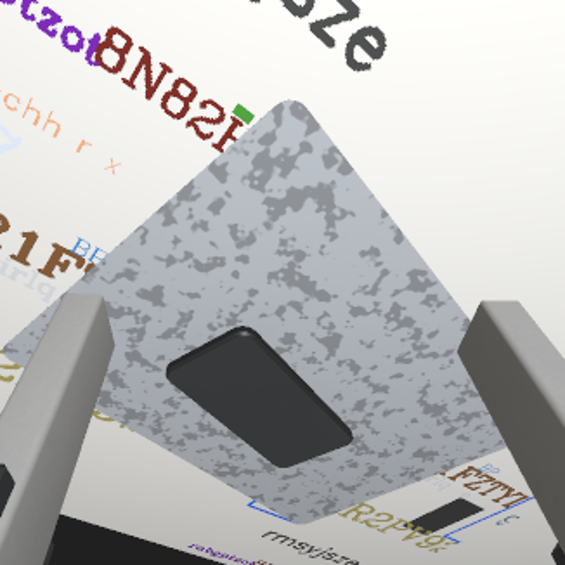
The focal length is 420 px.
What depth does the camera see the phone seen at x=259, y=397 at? 284mm.
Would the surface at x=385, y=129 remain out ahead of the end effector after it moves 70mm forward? Yes.
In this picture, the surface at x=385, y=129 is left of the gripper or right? Right.
